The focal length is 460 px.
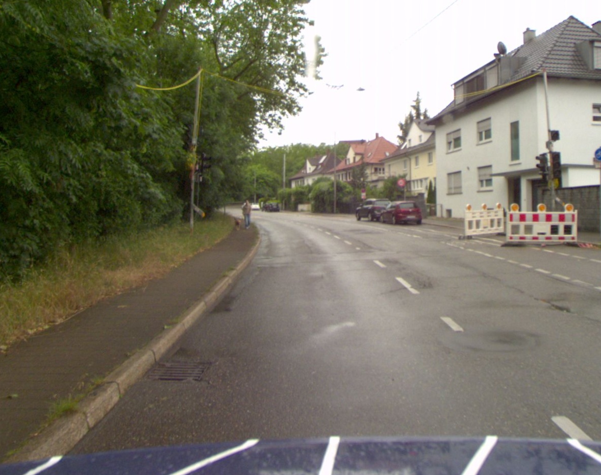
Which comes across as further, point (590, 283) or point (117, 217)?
point (117, 217)

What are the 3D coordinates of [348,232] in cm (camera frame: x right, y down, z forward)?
(254, -29, 2367)

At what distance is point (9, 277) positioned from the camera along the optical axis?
7.80m

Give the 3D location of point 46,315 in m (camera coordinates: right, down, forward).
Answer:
(-3.17, 0.97, 6.24)

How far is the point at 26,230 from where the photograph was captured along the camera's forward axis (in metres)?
8.44

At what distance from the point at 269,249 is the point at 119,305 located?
9121mm

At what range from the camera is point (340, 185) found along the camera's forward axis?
179ft

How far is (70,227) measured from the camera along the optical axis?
1106 centimetres

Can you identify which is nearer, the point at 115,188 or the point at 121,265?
the point at 121,265

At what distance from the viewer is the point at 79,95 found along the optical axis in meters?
6.22

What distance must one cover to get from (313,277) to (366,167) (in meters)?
51.5

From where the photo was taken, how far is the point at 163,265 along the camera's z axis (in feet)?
33.6

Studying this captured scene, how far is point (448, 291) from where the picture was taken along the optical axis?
8409mm

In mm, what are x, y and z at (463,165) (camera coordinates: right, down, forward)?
(11254, -4943, 30693)

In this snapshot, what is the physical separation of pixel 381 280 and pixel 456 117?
25672mm

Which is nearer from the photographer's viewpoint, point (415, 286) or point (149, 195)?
point (415, 286)

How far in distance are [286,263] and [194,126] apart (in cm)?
663

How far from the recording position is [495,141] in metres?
26.7

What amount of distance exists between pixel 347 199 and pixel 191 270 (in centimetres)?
4184

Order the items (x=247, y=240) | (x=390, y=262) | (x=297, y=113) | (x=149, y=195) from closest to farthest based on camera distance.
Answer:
(x=149, y=195), (x=390, y=262), (x=247, y=240), (x=297, y=113)

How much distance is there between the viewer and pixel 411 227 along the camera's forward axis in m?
25.5

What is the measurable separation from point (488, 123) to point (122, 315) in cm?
2641

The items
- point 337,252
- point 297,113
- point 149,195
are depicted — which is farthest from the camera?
point 297,113
